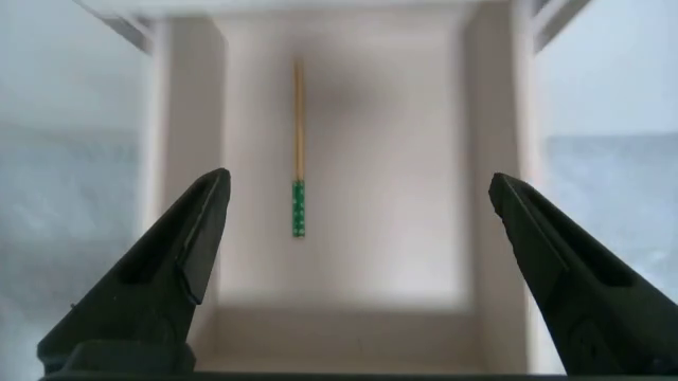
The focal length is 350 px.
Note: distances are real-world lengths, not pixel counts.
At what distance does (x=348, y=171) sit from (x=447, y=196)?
130 millimetres

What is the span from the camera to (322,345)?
1.409ft

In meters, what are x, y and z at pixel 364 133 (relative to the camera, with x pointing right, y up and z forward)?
(0.036, 0.075, 0.448)

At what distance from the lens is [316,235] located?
1.465 ft

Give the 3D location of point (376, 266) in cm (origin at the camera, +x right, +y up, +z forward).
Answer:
(4.9, -9.5, 43.5)

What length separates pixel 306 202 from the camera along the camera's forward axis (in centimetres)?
45.0

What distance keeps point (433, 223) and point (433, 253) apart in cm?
3.7

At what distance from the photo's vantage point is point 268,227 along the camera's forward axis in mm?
451

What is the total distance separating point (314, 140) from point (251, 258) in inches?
6.91

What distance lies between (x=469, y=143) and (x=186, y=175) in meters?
0.332

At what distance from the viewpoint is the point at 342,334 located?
42.7 cm

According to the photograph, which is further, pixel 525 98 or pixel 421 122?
pixel 421 122

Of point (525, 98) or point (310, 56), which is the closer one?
point (525, 98)

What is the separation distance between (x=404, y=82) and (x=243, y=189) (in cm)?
25.2

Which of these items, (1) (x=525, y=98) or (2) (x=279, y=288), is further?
(2) (x=279, y=288)

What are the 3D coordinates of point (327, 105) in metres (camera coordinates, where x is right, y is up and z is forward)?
(-0.013, 0.113, 0.450)

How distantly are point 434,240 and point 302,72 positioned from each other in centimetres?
27.3

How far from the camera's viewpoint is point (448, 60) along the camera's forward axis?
433 mm

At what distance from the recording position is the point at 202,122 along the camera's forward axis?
397 mm

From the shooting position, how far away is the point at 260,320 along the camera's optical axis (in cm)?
43.9

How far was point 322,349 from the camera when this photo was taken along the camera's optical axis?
430 mm
